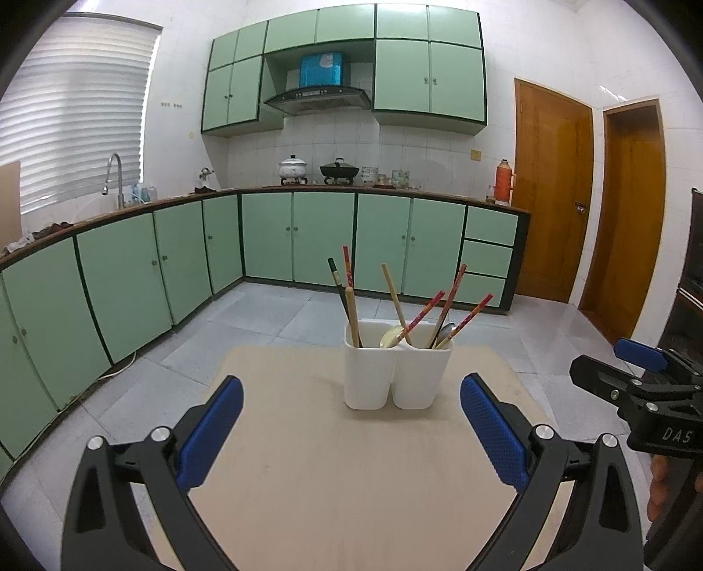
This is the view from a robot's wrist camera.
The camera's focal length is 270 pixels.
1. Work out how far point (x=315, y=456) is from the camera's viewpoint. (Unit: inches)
12.4 in
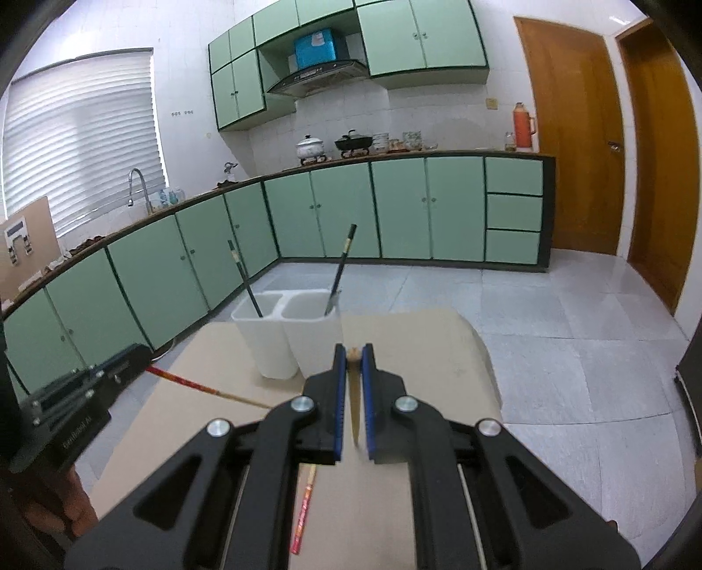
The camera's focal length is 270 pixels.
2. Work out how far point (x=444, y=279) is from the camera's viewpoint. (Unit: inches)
65.7 in
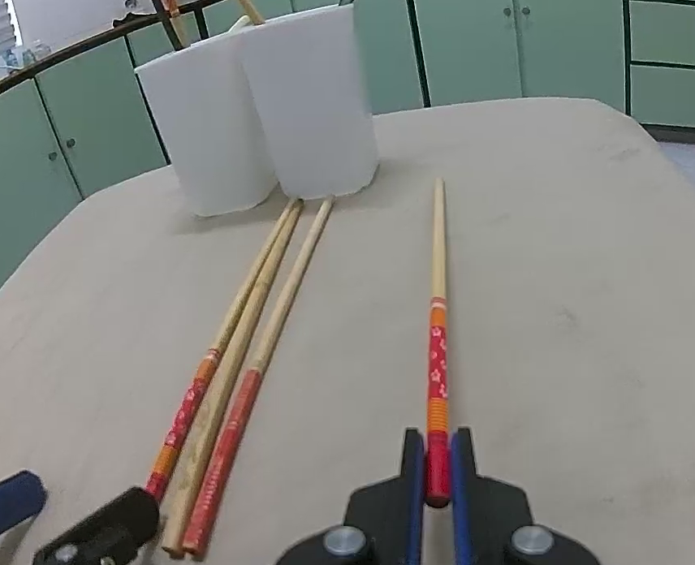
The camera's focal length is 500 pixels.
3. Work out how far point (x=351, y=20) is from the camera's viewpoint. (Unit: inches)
11.0 in
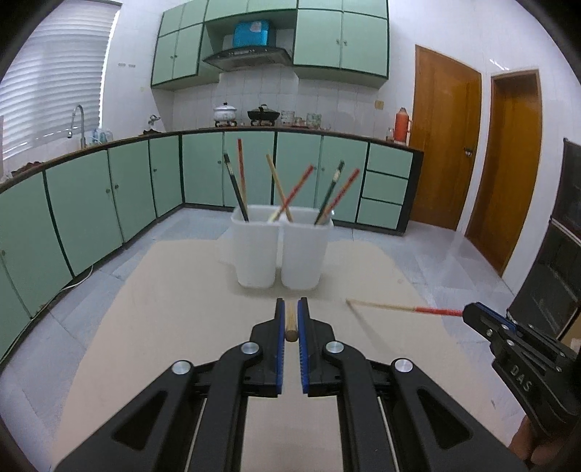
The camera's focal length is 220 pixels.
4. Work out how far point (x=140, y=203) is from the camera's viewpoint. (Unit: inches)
57.3 in
